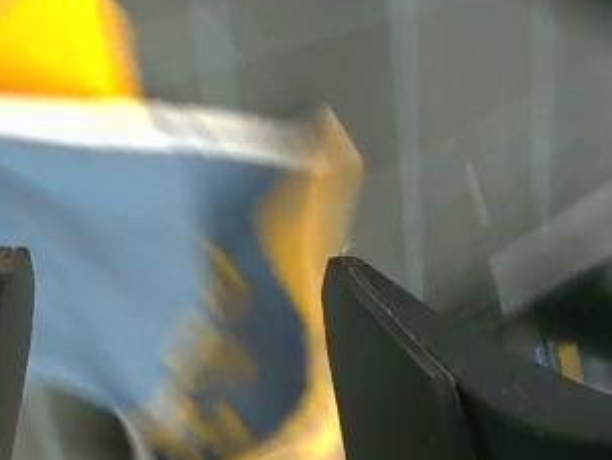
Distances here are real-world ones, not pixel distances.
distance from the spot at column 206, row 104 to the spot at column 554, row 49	8.8 inches
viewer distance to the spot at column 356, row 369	5.0 inches
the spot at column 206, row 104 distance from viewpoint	12.7 inches
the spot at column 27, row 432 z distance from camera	12.7 inches
